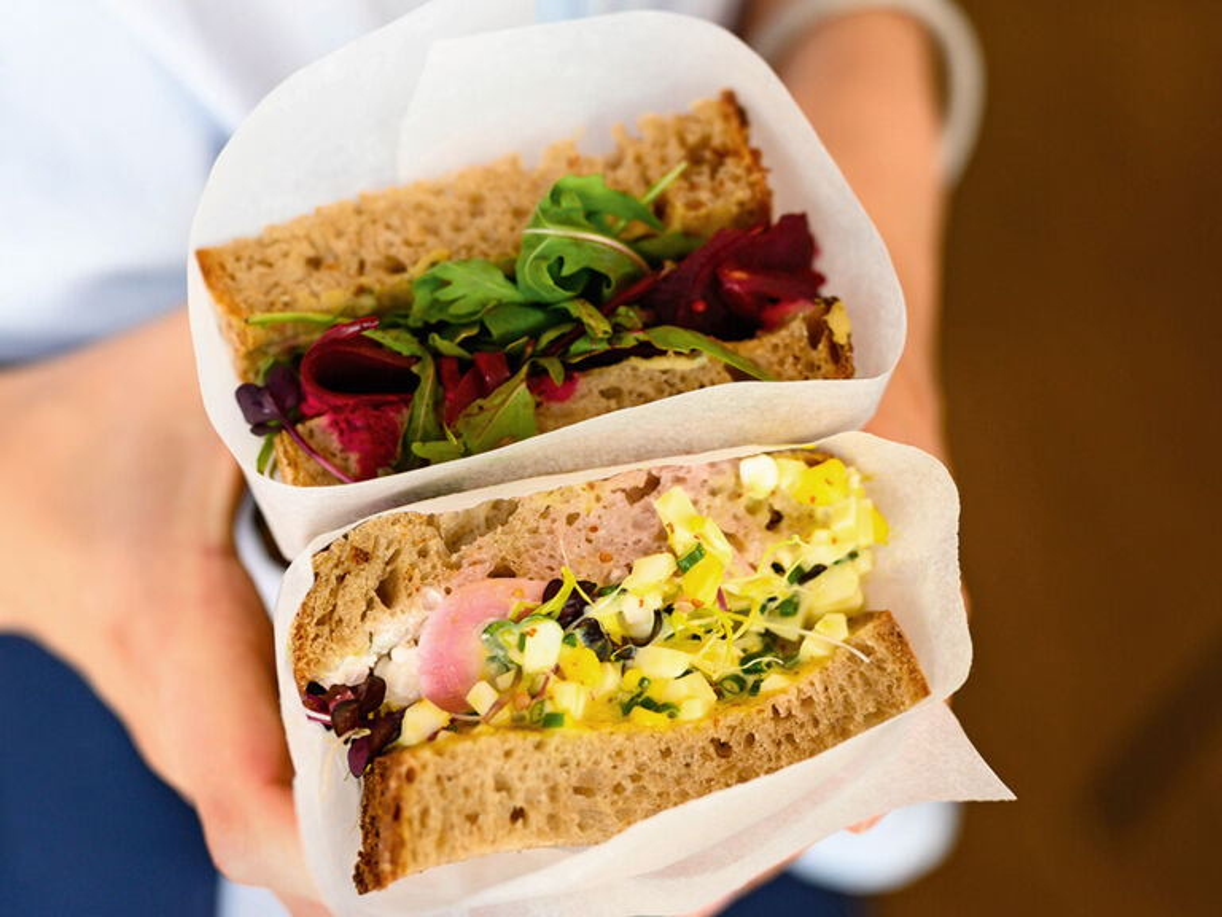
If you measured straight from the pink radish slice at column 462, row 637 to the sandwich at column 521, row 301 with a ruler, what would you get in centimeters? roughly 7 centimetres
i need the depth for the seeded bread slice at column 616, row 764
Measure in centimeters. roughly 29 centimetres
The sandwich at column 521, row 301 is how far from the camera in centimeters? roughly 31 centimetres
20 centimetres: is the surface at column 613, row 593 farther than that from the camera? yes
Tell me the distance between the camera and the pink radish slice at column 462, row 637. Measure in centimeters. roughly 28 centimetres
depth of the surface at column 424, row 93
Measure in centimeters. roughly 31 centimetres
